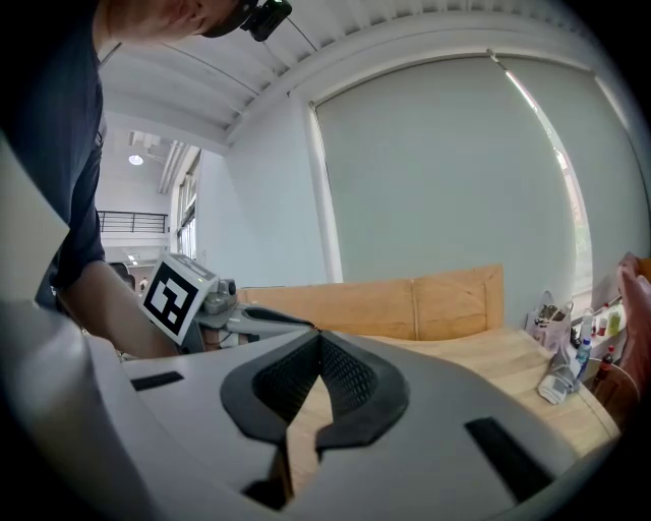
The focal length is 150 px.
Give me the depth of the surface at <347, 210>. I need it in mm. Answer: 1015 mm
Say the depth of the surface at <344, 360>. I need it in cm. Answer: 8.2 cm
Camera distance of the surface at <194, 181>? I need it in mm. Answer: 3558 mm
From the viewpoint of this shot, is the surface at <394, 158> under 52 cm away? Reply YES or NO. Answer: NO
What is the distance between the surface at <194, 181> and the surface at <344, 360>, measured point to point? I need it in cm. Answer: 580.3 cm
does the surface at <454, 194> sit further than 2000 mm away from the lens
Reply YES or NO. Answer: NO
